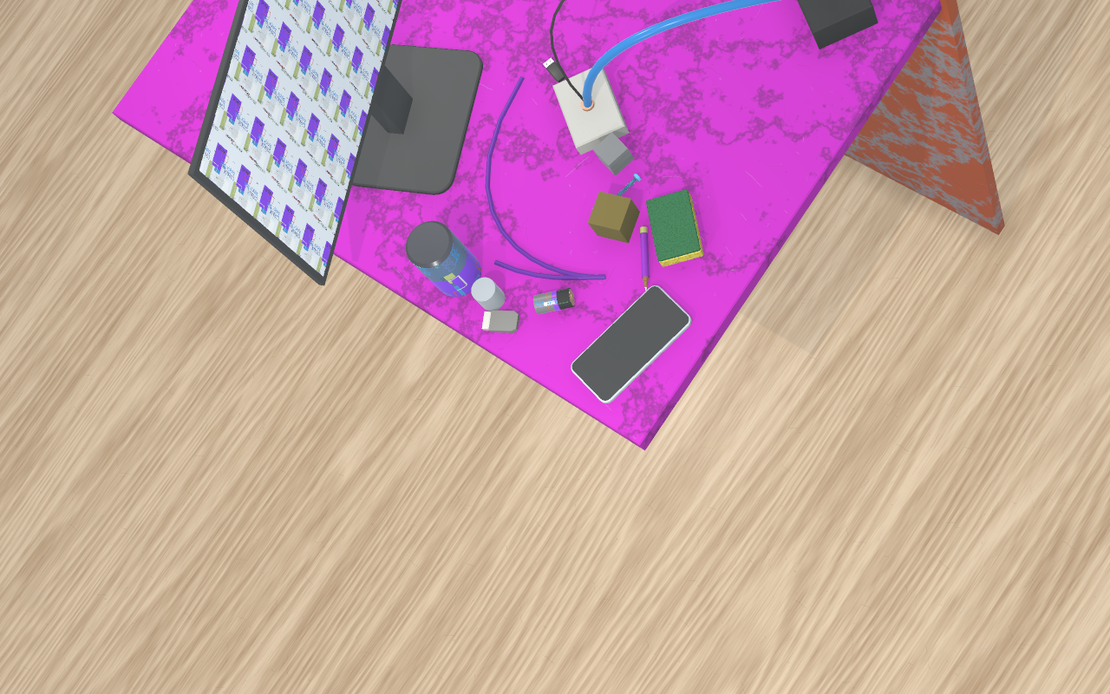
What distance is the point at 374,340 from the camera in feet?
11.737

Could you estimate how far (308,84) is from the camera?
2392mm

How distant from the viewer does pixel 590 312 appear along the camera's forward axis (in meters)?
2.529

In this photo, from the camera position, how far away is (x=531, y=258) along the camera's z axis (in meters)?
2.573

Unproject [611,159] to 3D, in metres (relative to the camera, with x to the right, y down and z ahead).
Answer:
(0.076, -0.252, 2.552)

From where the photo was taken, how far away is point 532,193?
2.611 metres

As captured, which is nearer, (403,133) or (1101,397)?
(403,133)

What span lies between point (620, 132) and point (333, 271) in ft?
3.911

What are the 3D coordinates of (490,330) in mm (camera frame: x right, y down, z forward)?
(-87, -23, 2554)

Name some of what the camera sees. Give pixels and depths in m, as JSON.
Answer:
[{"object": "cube", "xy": [614, 217], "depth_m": 2.510}, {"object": "cylinder", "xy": [487, 294], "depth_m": 2.536}]

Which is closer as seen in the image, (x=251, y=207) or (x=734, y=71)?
(x=251, y=207)

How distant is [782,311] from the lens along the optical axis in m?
3.355

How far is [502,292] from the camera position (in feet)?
8.420

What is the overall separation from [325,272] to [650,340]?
436 millimetres

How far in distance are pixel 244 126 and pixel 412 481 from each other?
1.309 m

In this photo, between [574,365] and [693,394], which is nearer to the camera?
[574,365]

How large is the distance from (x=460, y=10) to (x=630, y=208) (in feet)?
1.449

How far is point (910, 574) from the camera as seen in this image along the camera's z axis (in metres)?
3.144
